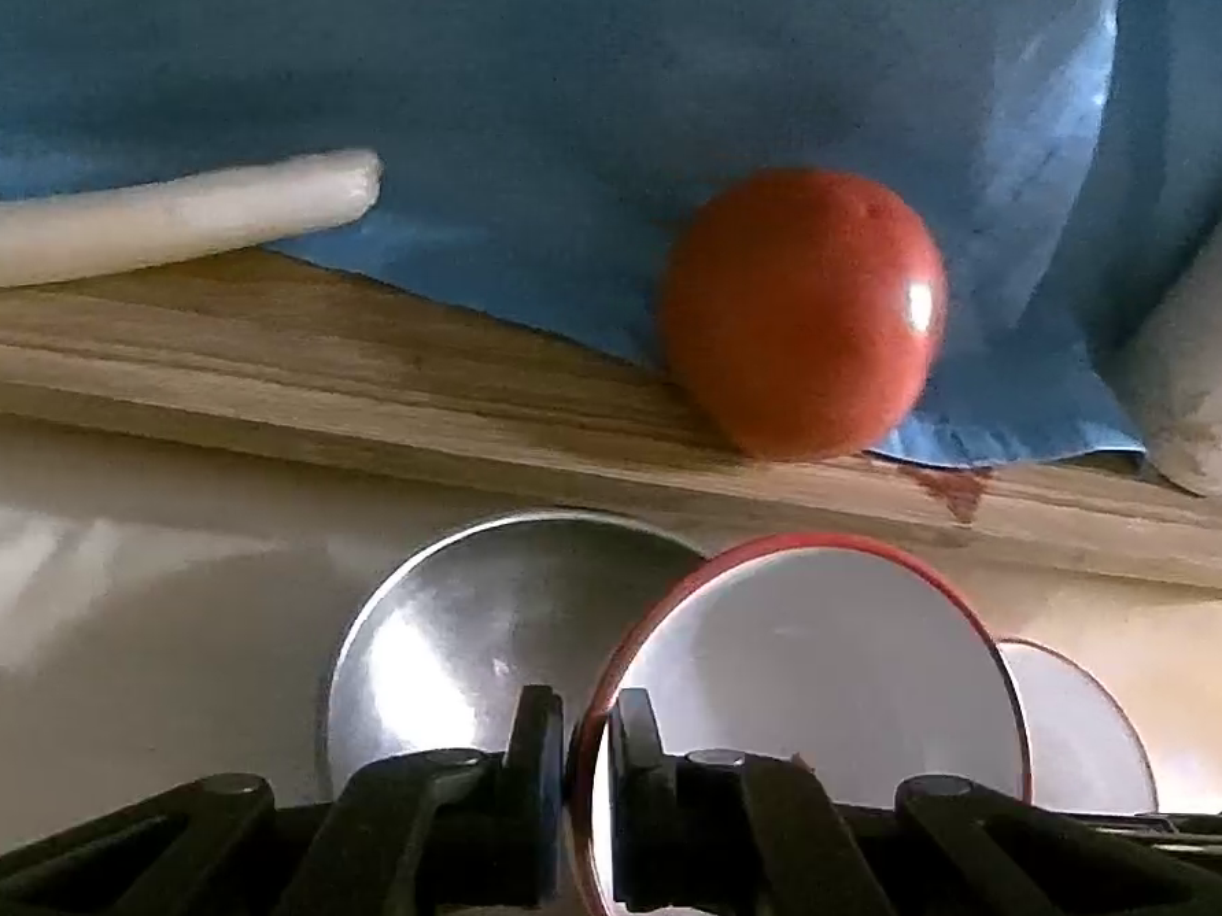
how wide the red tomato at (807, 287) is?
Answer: Maybe 6.9cm.
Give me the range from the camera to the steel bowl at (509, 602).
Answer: Roughly 23.6cm from the viewpoint.
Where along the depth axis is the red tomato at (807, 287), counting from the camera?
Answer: 22.3cm or so.
